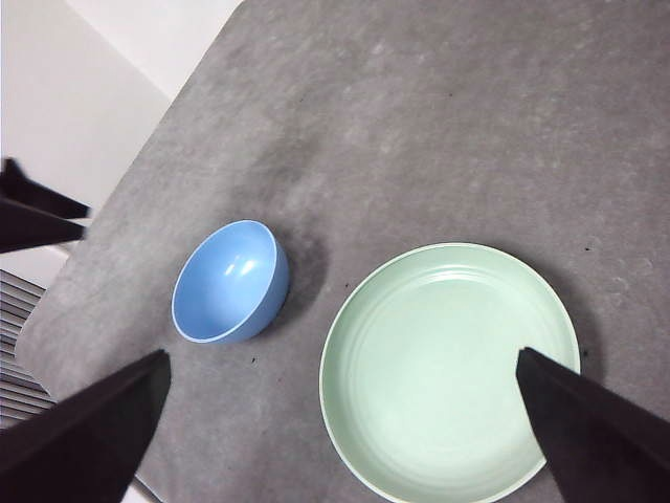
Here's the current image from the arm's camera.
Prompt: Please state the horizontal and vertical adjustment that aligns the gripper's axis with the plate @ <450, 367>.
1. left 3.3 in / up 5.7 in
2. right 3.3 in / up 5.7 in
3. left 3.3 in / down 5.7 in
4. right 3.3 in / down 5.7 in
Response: 4

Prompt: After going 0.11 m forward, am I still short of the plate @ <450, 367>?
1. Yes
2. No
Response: 1

